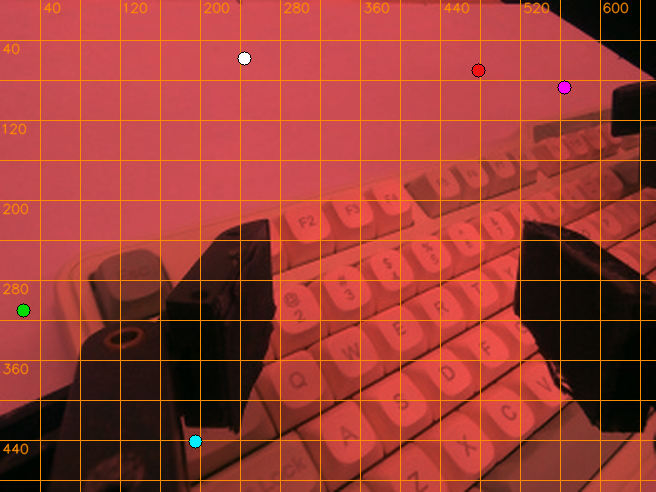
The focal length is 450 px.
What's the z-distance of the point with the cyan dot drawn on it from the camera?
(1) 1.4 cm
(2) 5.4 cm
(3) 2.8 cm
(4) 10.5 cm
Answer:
4
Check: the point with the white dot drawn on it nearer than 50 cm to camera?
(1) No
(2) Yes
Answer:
2
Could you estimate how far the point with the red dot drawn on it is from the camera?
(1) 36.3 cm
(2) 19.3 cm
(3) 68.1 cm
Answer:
1
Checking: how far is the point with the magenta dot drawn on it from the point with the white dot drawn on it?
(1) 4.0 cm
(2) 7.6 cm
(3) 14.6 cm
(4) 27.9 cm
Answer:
4
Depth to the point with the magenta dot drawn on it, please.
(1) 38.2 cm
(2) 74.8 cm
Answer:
1
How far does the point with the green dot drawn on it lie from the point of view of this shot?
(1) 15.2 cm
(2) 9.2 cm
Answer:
1
